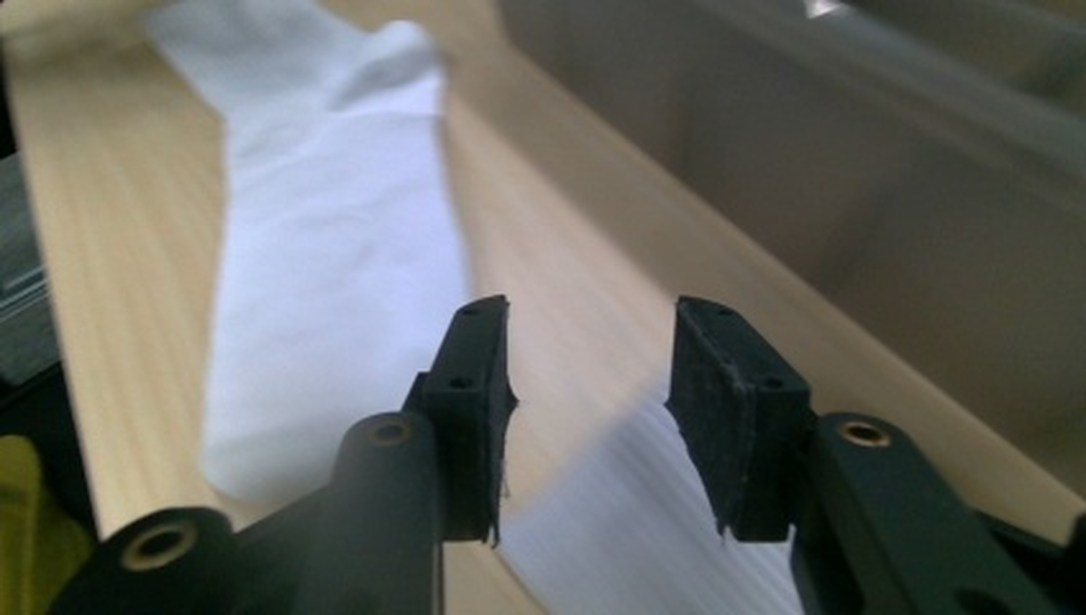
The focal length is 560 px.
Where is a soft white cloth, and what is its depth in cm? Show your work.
Position in the image: (344, 285)
Edge pixels: (224, 250), (453, 221)
Size in pixels = sqrt((453 - 224)^2 + (250 - 221)^2) = 231 px
Physical size: about 8.2 cm
Distance from the camera = focal length * physical size / size in pixels = 560 * 8.2 / 231 = 19.9 cm
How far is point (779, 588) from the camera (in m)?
0.124
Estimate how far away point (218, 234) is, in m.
0.200
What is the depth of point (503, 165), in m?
0.201
